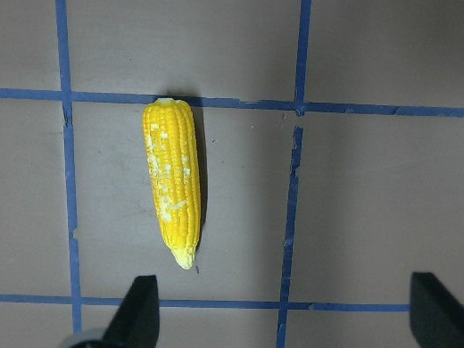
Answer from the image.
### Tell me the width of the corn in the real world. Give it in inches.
roughly 1.7 inches

